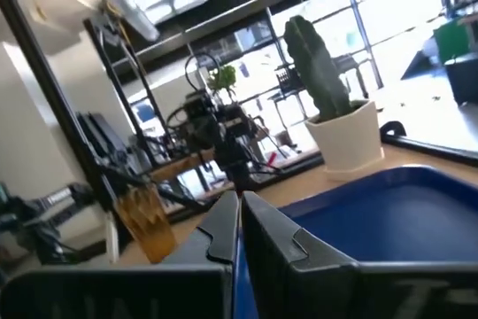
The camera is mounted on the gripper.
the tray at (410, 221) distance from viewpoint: 39.5 centimetres
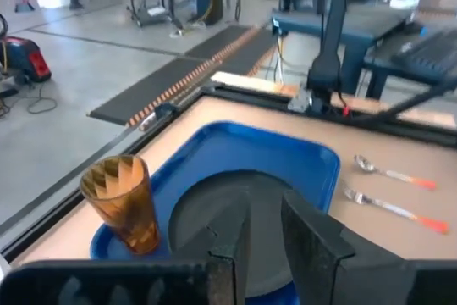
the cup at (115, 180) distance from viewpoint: 41.6 centimetres
